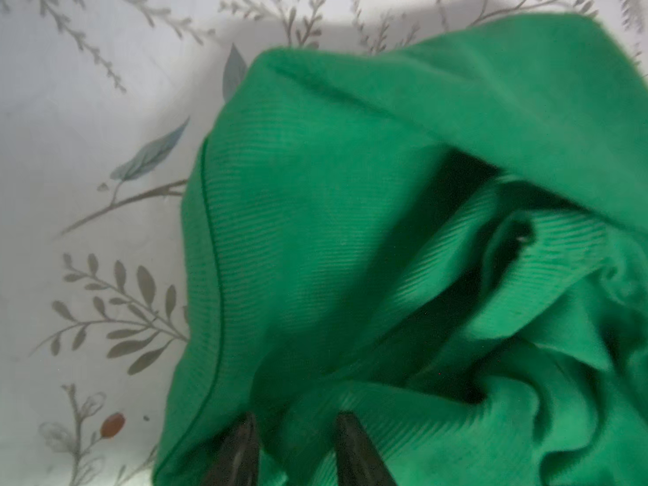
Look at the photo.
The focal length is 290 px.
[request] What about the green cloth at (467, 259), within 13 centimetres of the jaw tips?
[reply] Yes
